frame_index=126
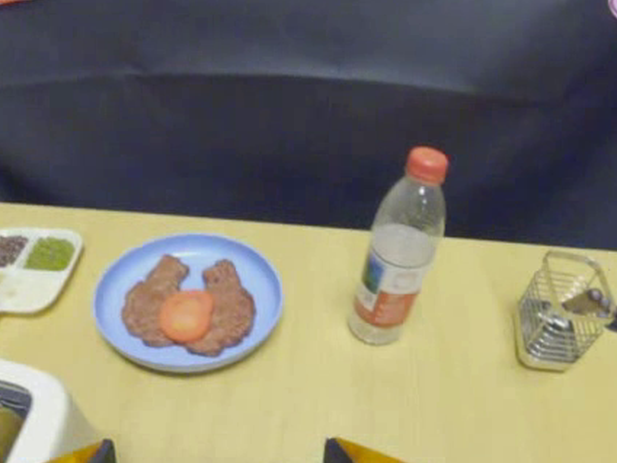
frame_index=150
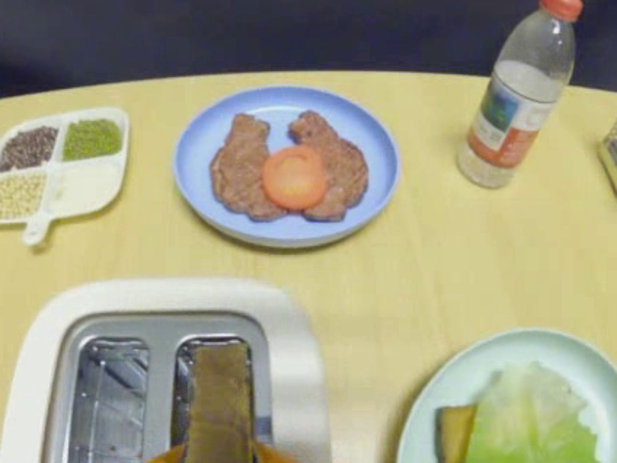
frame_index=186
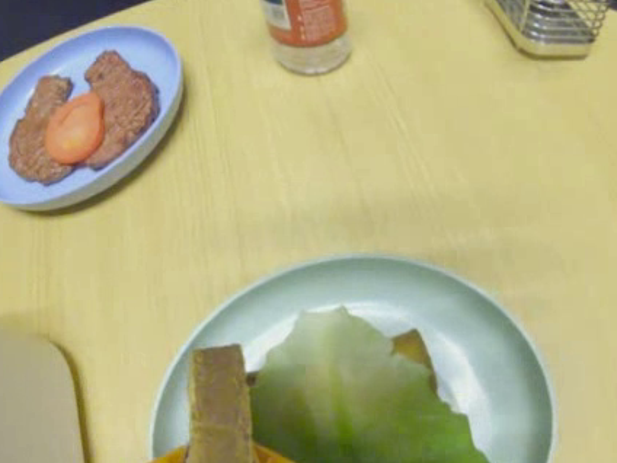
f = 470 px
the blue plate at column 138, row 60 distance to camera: 15 in.
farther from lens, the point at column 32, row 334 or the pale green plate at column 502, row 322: The point at column 32, row 334.
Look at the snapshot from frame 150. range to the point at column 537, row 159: 19 in.
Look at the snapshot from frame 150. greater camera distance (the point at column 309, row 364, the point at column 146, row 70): The point at column 146, row 70.
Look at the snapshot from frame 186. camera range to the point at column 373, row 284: 10 in.
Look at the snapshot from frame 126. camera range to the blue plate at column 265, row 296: 20 in.
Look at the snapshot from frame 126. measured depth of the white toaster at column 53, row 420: 8 in.
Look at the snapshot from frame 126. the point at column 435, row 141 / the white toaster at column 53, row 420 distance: 25 in.
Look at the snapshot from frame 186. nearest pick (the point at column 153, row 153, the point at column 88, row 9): The point at column 153, row 153.
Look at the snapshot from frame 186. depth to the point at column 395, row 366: 8 in.
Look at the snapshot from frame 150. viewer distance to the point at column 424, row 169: 18 in.
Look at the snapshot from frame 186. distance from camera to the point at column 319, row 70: 14 in.
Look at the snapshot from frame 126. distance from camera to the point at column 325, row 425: 15 in.
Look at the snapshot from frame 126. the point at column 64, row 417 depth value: 8 in.
